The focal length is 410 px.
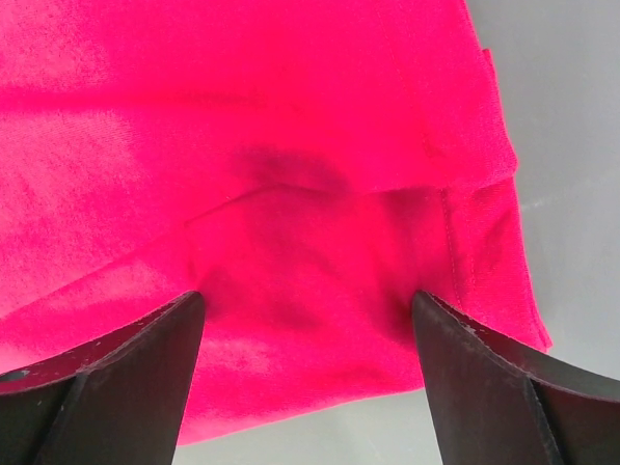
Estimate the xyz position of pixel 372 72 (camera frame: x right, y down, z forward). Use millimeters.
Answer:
(19, -50, 126)

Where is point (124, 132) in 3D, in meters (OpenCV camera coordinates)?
(-0.061, -0.033, 0.135)

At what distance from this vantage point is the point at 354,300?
0.146 meters

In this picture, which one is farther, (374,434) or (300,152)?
(374,434)

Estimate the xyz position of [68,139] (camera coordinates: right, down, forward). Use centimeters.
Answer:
(-8.2, -3.1, 13.8)

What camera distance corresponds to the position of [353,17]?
12.2 centimetres

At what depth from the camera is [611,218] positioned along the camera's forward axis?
5.37 inches

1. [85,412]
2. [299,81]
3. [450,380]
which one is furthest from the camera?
[299,81]

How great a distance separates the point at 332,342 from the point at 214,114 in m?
0.089

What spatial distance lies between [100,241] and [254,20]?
0.092 m

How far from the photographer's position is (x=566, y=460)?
0.059 m

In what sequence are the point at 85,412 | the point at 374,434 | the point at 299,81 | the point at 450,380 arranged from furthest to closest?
the point at 374,434 → the point at 299,81 → the point at 450,380 → the point at 85,412

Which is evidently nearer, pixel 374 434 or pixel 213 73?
pixel 213 73

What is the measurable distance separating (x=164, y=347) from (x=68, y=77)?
9.3 cm

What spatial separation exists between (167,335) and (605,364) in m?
0.163

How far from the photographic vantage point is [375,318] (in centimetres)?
14.8

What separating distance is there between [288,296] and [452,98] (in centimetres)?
8.6

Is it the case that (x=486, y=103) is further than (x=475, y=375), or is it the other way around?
(x=486, y=103)

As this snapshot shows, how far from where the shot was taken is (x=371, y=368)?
0.502 feet

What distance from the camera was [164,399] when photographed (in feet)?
0.351

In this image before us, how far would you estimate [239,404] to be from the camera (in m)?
0.161

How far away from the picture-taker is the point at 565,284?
0.145m

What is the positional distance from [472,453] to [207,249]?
103mm
